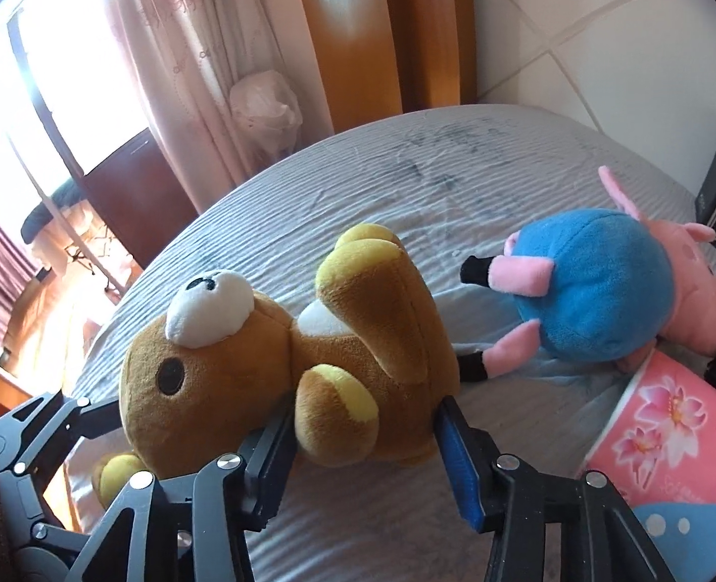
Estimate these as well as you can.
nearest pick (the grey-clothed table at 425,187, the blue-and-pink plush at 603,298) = The blue-and-pink plush
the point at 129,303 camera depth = 28.8 centimetres
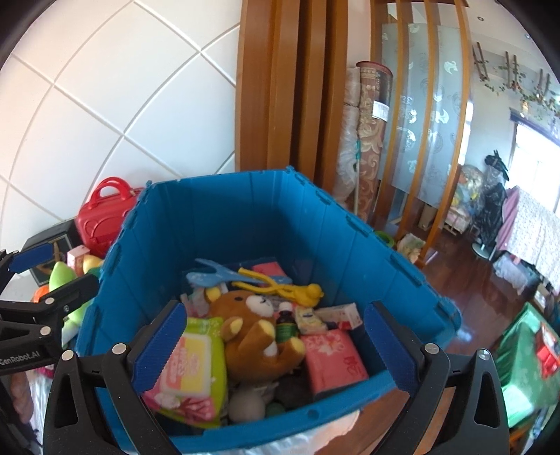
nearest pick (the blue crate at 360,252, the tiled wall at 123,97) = The blue crate
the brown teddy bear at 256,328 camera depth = 25.1 centimetres
